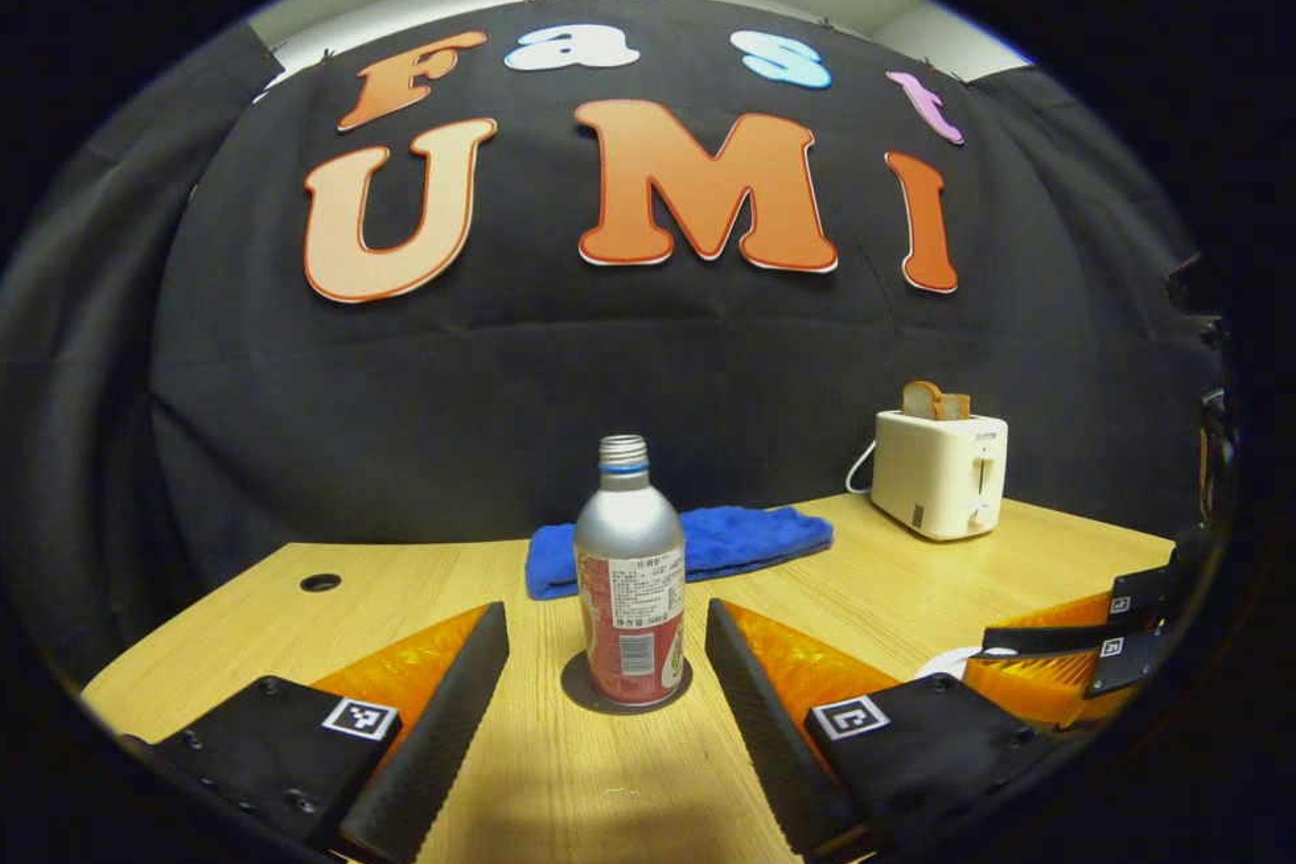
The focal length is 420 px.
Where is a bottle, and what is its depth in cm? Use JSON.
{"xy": [630, 542], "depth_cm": 20.1}
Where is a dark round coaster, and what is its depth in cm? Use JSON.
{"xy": [577, 681], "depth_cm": 25.4}
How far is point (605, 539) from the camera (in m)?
0.205
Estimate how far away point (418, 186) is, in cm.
45.7
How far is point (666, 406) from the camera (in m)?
0.540
